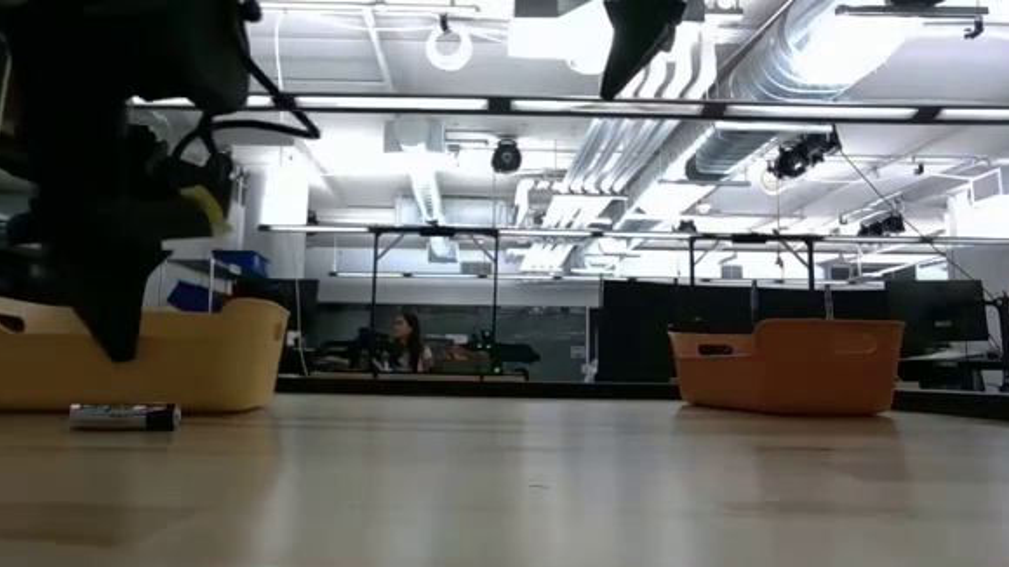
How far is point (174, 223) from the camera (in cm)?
29.9
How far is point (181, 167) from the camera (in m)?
0.367
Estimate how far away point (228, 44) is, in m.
0.320
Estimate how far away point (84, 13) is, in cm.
29.8
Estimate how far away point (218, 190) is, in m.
0.387
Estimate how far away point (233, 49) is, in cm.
32.4
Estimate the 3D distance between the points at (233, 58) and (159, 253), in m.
0.124
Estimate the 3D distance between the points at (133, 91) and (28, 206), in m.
0.099
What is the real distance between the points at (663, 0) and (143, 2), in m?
0.391
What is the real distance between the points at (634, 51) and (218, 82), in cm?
36.0
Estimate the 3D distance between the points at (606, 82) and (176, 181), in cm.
37.6
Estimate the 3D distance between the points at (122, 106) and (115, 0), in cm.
6.2
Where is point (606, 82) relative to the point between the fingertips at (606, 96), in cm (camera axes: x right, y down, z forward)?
-0.2, -1.0, -0.8
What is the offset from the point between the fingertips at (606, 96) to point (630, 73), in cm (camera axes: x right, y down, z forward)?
1.9, -1.5, -1.5
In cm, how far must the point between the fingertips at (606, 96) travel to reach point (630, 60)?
3.8
